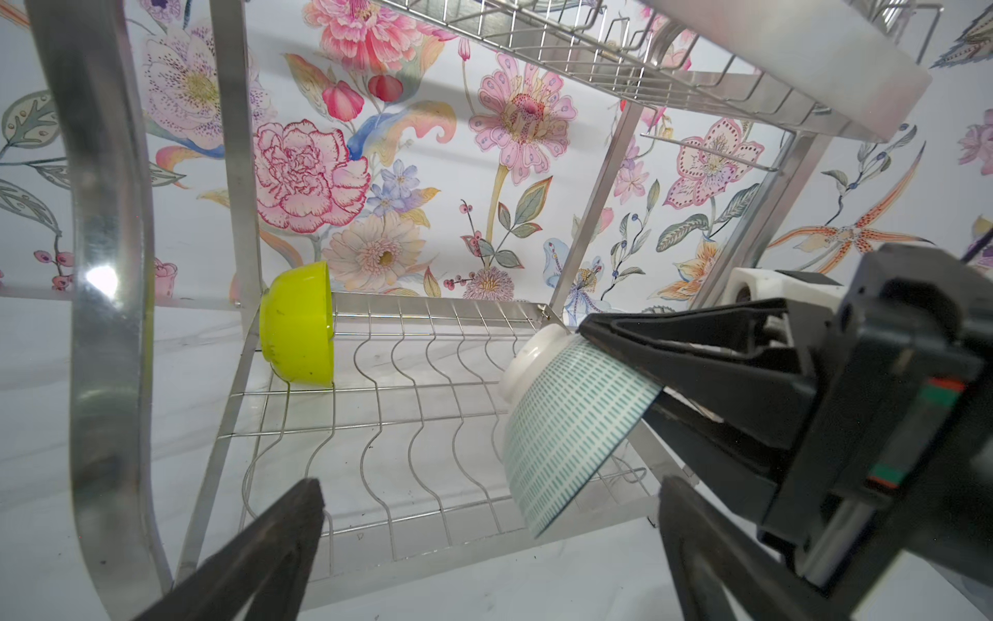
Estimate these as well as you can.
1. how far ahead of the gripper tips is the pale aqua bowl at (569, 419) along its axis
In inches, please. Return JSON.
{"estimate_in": 1.5}
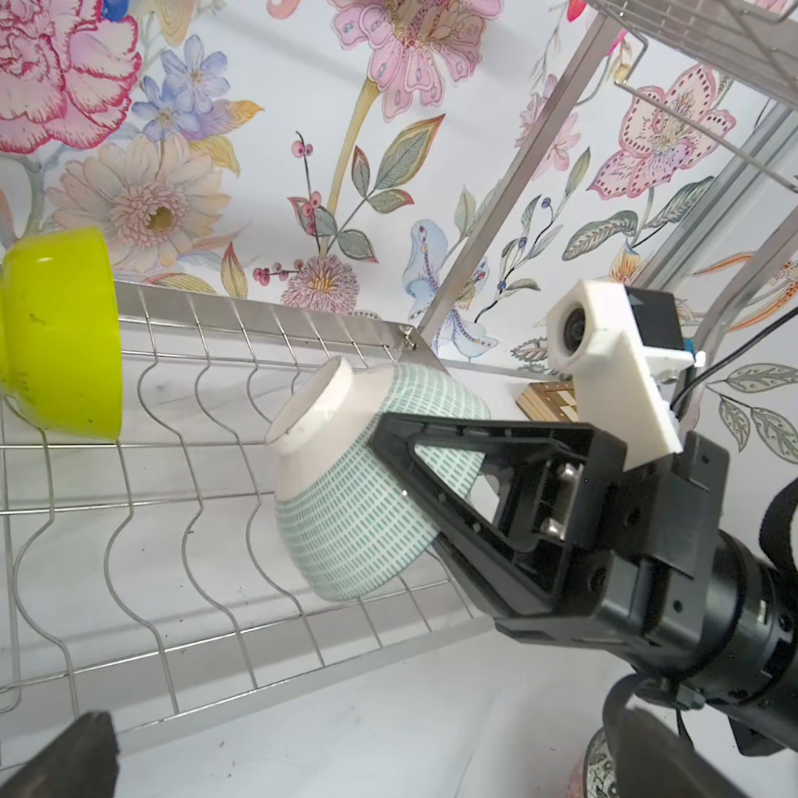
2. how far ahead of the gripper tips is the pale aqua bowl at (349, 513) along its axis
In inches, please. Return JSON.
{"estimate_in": 4.1}
